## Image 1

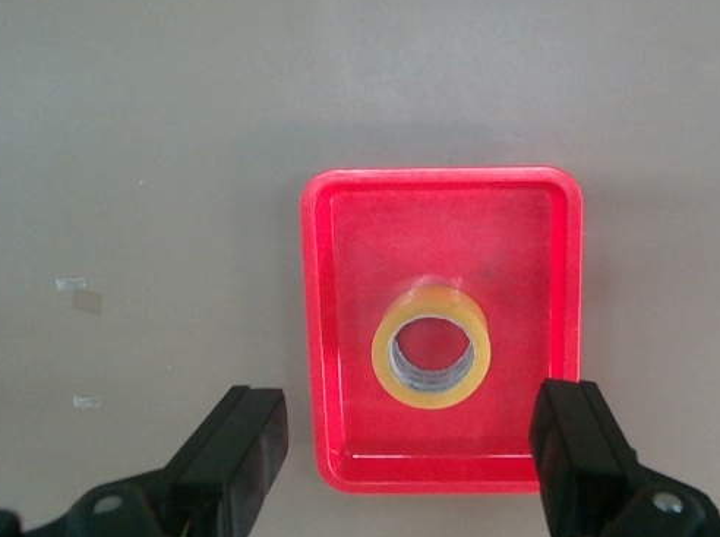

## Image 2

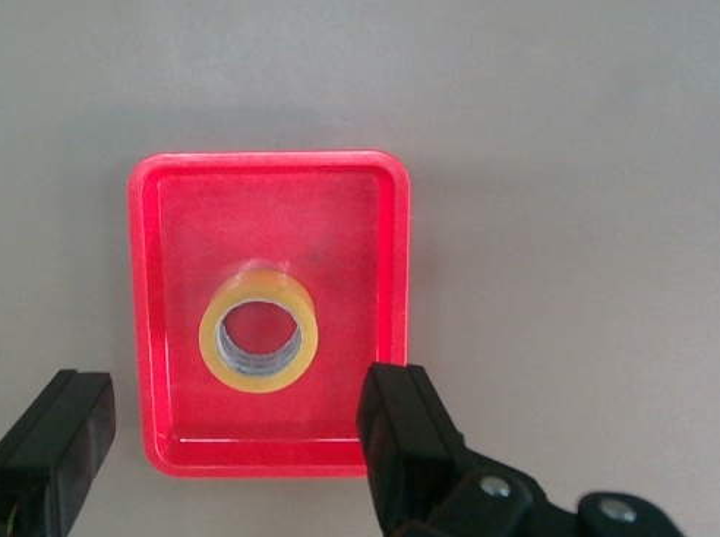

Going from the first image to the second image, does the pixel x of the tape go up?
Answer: No
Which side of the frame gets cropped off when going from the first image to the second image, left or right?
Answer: Left
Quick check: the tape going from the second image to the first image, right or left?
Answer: Right
